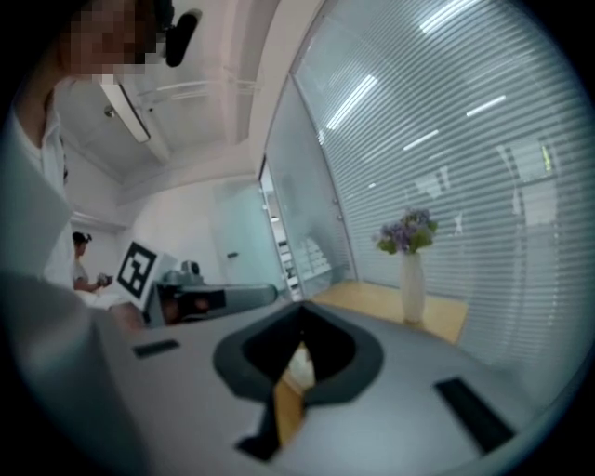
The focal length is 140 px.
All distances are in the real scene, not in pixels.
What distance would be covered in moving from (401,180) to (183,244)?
2983 mm

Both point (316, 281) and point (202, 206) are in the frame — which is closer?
point (316, 281)

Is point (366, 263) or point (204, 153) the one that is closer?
point (366, 263)

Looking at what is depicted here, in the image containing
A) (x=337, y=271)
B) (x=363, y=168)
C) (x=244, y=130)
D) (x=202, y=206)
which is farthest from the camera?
(x=244, y=130)

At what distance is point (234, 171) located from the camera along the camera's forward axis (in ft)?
8.443

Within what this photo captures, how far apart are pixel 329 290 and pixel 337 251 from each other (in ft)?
0.830

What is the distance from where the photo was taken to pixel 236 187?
2.445 meters

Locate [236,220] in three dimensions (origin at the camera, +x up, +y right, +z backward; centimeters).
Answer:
(25.1, -113.7, -238.4)

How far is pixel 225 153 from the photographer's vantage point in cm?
253.4

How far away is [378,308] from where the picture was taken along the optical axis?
1.422 feet

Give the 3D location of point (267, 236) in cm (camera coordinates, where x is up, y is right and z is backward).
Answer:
(-3.4, -60.4, -254.7)

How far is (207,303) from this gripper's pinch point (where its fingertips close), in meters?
0.093

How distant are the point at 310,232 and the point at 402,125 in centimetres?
92.4

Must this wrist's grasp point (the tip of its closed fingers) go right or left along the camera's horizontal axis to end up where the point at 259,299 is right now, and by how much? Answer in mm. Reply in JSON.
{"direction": "left", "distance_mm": 38}

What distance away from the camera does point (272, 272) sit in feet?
8.290

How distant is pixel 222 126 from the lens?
2.156 m

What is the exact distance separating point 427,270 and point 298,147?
1.087 m

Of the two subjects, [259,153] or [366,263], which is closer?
[366,263]

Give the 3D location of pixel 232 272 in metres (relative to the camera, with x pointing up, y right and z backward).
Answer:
(-0.672, -1.182, -2.289)

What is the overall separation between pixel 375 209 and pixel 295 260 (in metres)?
1.264

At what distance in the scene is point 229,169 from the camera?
8.338 ft

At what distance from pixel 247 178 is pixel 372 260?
265.5cm

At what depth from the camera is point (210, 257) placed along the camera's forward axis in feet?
7.262

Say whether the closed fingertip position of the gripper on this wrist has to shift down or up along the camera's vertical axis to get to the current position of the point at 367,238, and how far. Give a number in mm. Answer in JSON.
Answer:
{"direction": "up", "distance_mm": 35}

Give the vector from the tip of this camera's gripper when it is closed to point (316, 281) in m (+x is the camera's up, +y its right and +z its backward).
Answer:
(-0.379, 0.161, -1.154)

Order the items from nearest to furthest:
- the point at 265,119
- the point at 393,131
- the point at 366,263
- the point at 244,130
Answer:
the point at 393,131 < the point at 366,263 < the point at 265,119 < the point at 244,130

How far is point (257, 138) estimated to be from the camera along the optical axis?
6.302 feet
